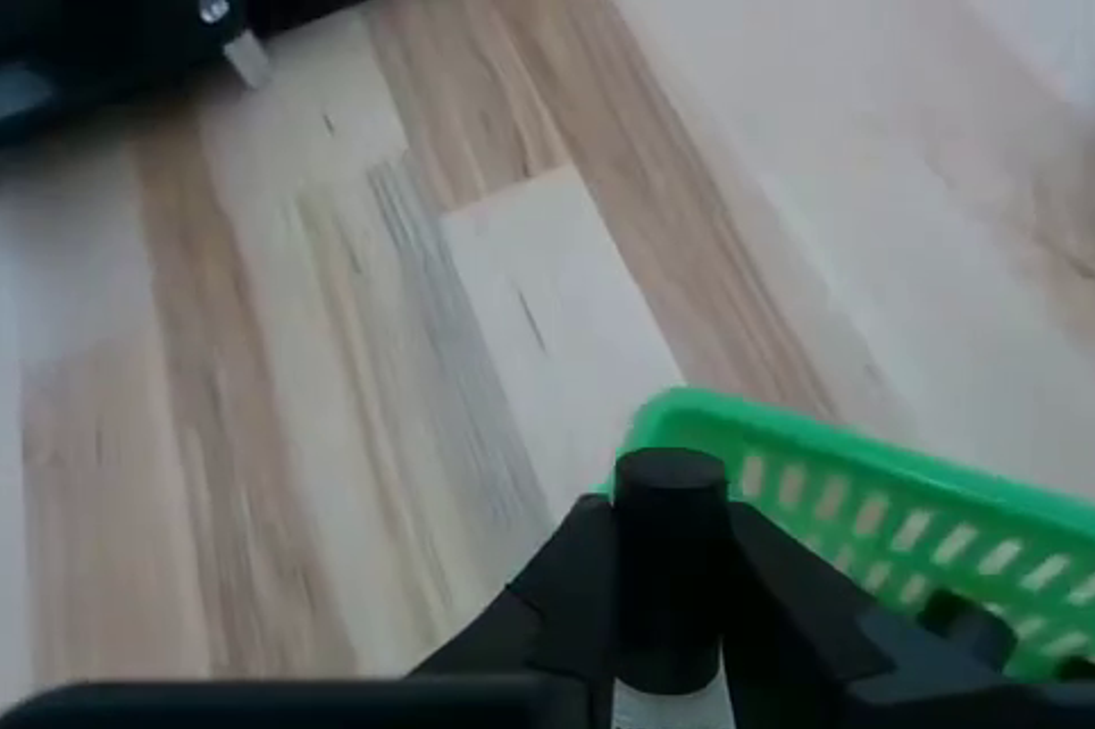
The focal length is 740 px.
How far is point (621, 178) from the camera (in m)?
0.21
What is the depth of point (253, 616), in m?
0.18
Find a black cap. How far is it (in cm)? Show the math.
Pixel: (671, 496)
Endpoints: (671, 450), (674, 693)
Size in pixels = sqrt((674 - 671)^2 + (693 - 450)^2) = 243 px
Actual size ≈ 3.1 cm
Distance from the camera = focal length * actual size / size in pixels = 740 * 3.1 / 243 = 9.4 cm
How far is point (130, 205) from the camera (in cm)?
23.4
